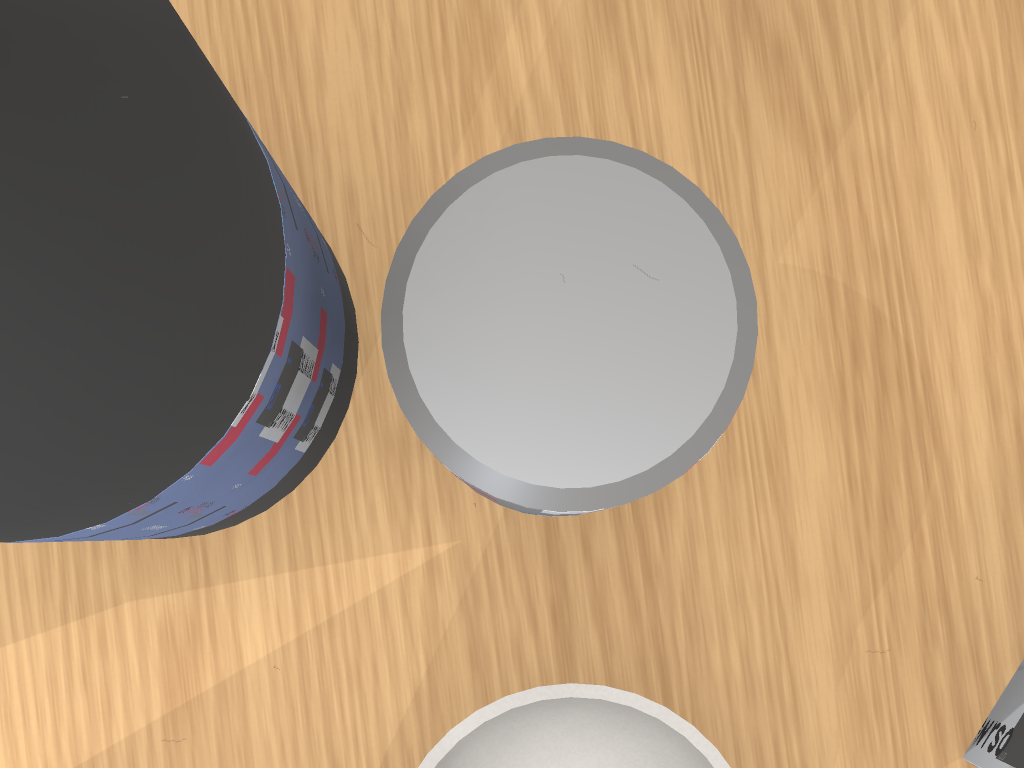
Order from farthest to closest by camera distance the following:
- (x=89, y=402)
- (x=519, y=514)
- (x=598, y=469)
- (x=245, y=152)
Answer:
1. (x=519, y=514)
2. (x=598, y=469)
3. (x=245, y=152)
4. (x=89, y=402)

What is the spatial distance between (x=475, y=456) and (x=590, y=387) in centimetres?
2.3

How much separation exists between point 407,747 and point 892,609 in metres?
0.12

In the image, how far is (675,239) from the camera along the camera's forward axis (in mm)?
366

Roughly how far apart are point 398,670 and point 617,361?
0.14m

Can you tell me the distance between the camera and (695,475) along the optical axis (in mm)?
485

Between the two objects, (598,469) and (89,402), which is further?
(598,469)

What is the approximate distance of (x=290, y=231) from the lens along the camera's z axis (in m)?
0.34

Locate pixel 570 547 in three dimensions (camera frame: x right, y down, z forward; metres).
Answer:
(0.013, 0.037, 0.484)

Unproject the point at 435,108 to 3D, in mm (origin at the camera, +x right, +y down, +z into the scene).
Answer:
(-18, -64, 491)

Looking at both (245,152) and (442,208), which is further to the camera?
(442,208)

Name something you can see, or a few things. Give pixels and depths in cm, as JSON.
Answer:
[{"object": "can", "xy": [569, 325], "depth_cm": 36.5}]

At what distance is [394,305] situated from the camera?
1.203 feet

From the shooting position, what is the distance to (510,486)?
364 mm

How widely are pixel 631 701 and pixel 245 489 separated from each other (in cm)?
10.4

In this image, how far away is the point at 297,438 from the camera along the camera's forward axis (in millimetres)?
419

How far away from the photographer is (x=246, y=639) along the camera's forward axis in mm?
483

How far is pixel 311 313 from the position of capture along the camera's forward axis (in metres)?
0.38
